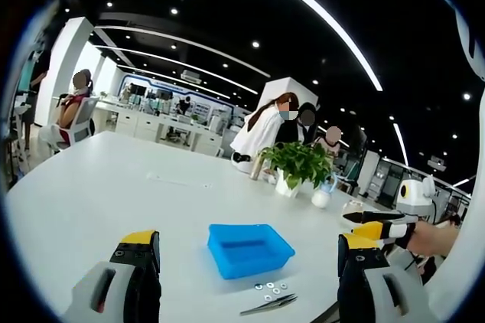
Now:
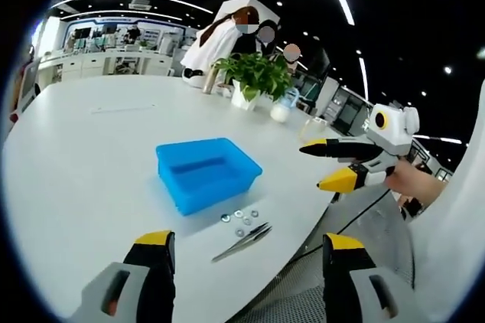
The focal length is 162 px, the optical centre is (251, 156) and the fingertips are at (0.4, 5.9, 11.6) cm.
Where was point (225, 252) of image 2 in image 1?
[252, 309]
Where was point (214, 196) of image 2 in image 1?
[252, 269]
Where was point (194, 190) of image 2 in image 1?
[237, 262]
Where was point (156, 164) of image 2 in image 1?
[207, 237]
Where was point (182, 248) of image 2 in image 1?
[218, 301]
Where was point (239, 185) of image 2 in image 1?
[274, 263]
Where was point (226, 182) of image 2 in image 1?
[263, 260]
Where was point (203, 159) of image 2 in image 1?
[247, 240]
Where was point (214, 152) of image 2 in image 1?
[256, 235]
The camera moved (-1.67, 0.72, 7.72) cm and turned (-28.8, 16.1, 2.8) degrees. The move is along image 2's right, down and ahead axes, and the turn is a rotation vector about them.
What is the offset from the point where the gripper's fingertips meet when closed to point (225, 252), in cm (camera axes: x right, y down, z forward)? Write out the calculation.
Same point in image 1: (252, 309)
Lens distortion: too large to triangulate
Depth by eye ≈ 20.1 cm
Right of the camera ≈ -3.7 cm
Down from the camera ≈ 13.7 cm
From the fingertips = (right, down, depth) - fingertips = (-3.7, 13.7, 20.1) - (0.4, 5.9, 11.6) = (-4.1, 7.8, 8.5) cm
Between the fingers? no
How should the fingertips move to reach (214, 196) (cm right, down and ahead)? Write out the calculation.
Same point in image 1: (252, 269)
Lens distortion: too large to triangulate
Depth by eye ≈ 24.4 cm
Right of the camera ≈ -5.8 cm
Down from the camera ≈ 6.2 cm
From the fingertips = (right, down, depth) - fingertips = (-5.8, 6.2, 24.4) - (0.4, 5.9, 11.6) = (-6.2, 0.3, 12.8) cm
Between the fingers? no
